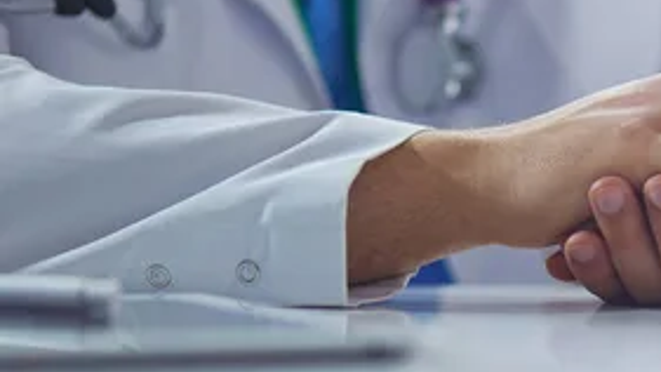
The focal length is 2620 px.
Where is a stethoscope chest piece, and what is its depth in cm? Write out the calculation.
Position in the image: (438, 60)
Endpoints: (426, 114), (452, 3)
Apparent size = √((452 - 426)² + (114 - 3)²) = 114 px
True size ≈ 6.0 cm
Distance = focal length × true size / apparent size = 2620 × 6.0 / 114 = 137.9 cm
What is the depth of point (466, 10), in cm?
139.3
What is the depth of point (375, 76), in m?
1.380
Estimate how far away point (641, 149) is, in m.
1.071
